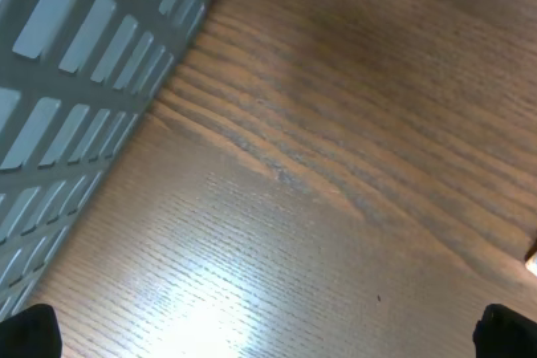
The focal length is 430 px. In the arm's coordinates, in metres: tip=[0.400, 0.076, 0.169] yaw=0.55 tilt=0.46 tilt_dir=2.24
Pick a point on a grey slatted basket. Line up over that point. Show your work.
Grey slatted basket: pixel (13, 39)
Spot straight below the gripper: (278, 231)
Gap right in the image ≈ -0.069 m
Gap up in the image ≈ 0.071 m
Image right, in the arm's axes = (cos(yaw), sin(yaw)) = (cos(0.55), sin(0.55)) = (0.853, 0.523)
Image up, in the arm's axes = (-sin(yaw), cos(yaw)) = (-0.523, 0.853)
Move = gap right * image right + gap up * image up = -0.069 * (0.853, 0.523) + 0.071 * (-0.523, 0.853) = (-0.096, 0.024) m
Target = tip + move = (0.400, 0.076) + (-0.096, 0.024) = (0.304, 0.100) m
Length of the move = sqrt((-0.096)^2 + 0.024^2) = 0.099 m
Lined up to begin with (within 0.02 m)? 0.099 >= 0.02, so no
